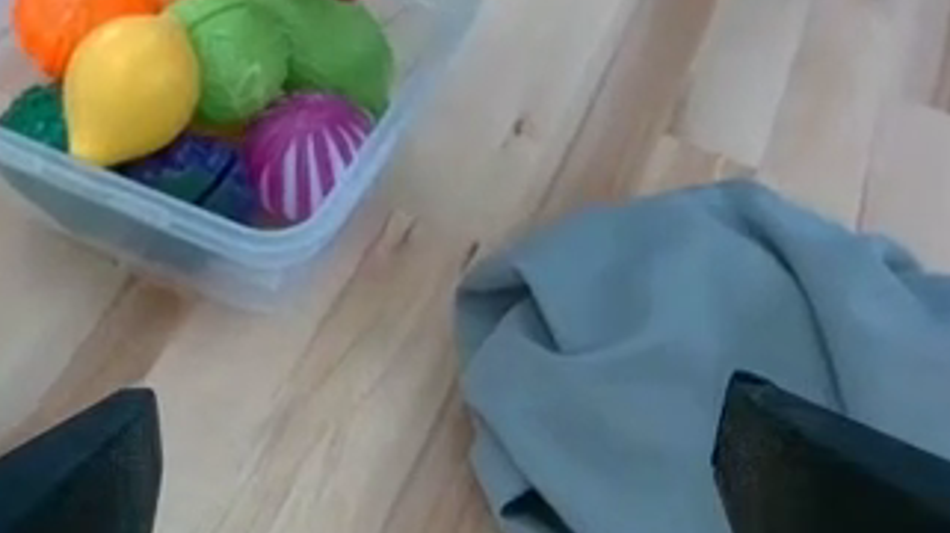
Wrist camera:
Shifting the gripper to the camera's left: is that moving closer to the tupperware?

yes

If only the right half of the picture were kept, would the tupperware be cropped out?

yes

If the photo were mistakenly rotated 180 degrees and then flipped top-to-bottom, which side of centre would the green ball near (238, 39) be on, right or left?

right

